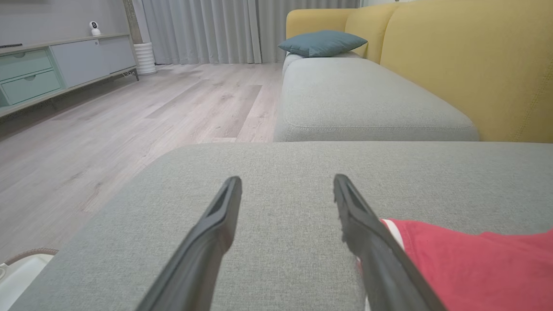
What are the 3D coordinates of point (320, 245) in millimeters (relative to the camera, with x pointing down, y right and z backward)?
(93, 45, -236)

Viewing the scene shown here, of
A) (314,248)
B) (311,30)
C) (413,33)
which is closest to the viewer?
(314,248)

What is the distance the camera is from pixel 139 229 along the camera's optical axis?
0.922 feet

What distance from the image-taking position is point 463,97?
0.71 metres

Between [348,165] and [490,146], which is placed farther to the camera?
[490,146]

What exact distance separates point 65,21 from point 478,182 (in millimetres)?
3204

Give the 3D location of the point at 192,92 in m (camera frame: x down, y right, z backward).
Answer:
(-0.592, -0.790, -2.248)

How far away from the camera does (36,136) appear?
1473 mm

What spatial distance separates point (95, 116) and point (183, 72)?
5.460 ft

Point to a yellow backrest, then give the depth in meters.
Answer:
[483,61], 0.637 meters

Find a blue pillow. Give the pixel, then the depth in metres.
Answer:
(322, 43), 1.572 metres

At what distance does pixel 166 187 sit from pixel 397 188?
0.33 meters

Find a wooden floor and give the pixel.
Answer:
[99, 123]

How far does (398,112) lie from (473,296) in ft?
1.86

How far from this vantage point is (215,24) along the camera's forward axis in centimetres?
344.3

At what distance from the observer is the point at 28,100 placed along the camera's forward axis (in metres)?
1.59

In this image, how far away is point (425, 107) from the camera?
25.31 inches

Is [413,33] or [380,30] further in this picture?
[380,30]

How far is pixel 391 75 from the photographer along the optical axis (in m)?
1.01

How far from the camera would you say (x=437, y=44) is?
86.9cm
